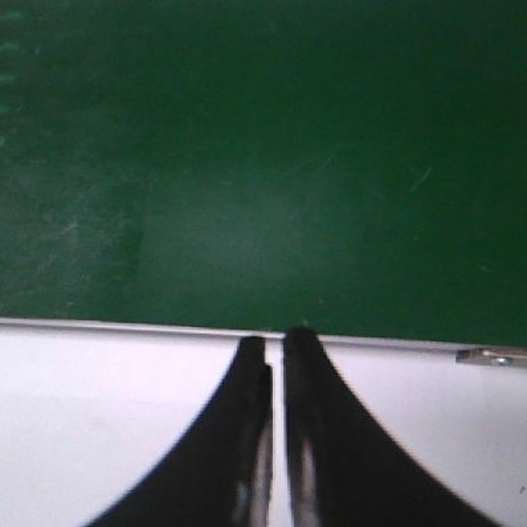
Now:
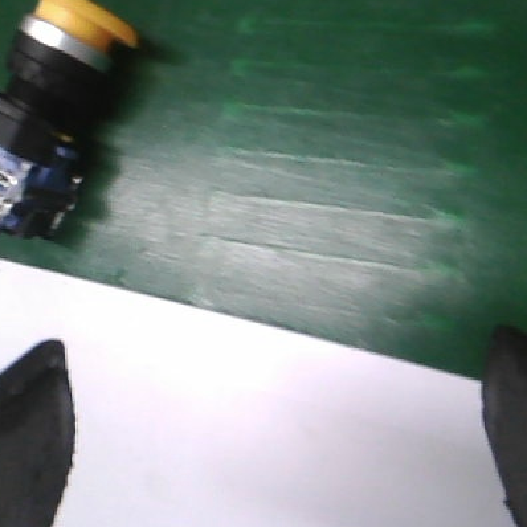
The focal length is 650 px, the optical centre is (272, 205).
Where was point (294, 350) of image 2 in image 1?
[80, 357]
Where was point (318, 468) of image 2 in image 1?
[106, 452]
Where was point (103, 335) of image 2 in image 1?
out of view
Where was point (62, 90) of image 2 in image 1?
out of view
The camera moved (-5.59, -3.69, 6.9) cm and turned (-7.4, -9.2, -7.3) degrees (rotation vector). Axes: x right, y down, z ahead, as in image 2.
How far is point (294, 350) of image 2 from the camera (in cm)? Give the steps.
Match in image 1: (80, 357)
Lens distortion: small
Without the rotation = (80, 357) rotated by (7.4, 9.2, 7.3) degrees = (180, 249)
Disparity in x = 180 - 294 = -114 px
Pixels from centre = 180 - 272 = -92 px
Depth = (focal length * move right - pixels from centre * move ahead) / disparity = (650 * (-5.59) - (-92) * 6.9) / (-114) = (-3633.5 - (-634.8)) / (-114) = -2998.7 / (-114) = 26.3 cm
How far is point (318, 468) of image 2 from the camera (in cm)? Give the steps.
Match in image 1: (106, 452)
Lens distortion: small
Without the rotation = (106, 452) rotated by (7.4, 9.2, 7.3) degrees = (195, 339)
Disparity in y = 339 - 468 = -129 px
Pixels from centre = 339 - 205 = 134 px
Depth = (focal length * move down - pixels from centre * move ahead) / disparity = (650 * (-3.69) - 134 * 6.9) / (-129) = (-2398.5 - 924.6) / (-129) = -3323.1 / (-129) = 25.8 cm
